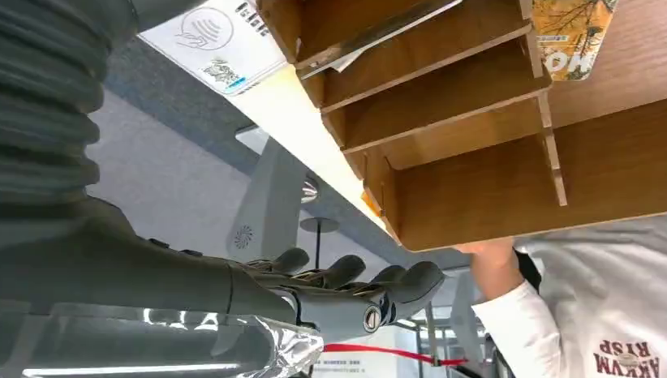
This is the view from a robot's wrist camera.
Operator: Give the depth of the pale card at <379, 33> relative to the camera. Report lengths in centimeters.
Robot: Maybe 15.0cm.
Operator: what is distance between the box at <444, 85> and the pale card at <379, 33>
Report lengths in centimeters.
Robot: My estimate is 4.6cm.
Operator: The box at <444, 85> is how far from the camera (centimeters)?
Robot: Depth: 17.5cm.
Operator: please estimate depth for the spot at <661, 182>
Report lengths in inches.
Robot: Close to 6.3in.
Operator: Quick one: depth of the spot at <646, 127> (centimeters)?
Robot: Depth: 17.4cm.
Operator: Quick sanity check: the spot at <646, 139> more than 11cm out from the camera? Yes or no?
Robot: Yes.
